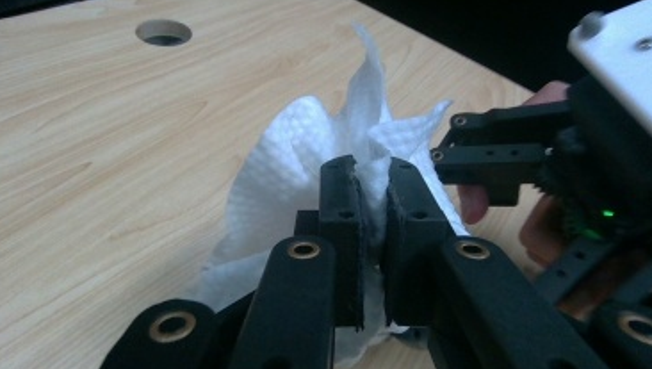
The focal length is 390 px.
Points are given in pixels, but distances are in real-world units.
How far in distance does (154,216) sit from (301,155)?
14.9 centimetres

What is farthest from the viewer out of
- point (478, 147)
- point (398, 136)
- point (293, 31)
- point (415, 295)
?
point (293, 31)

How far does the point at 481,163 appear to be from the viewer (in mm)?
173

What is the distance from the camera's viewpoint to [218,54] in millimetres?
358

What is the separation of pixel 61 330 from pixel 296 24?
360 mm

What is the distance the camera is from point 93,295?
19.7 cm

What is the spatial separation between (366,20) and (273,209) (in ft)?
1.320

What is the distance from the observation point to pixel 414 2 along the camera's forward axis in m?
0.636

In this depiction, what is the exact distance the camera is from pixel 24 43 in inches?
12.37

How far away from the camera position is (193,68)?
33.7 cm

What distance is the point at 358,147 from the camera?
4.64 inches

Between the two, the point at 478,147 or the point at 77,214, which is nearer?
the point at 478,147

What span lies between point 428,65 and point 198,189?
295mm

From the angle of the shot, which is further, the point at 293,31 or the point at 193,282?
the point at 293,31

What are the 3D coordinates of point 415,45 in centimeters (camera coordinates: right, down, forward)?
(10.6, -16.4, 45.2)

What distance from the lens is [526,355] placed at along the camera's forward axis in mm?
48

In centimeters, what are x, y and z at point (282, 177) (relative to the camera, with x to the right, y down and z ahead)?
(-1.4, -0.2, 12.2)

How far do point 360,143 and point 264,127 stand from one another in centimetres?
19.8

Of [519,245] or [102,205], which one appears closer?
[102,205]

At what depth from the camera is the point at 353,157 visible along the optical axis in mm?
113

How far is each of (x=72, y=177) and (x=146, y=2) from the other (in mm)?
241

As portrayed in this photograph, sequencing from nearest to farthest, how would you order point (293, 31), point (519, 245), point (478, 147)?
point (478, 147), point (519, 245), point (293, 31)

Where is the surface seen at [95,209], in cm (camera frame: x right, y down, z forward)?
(-13.6, 1.5, 22.8)
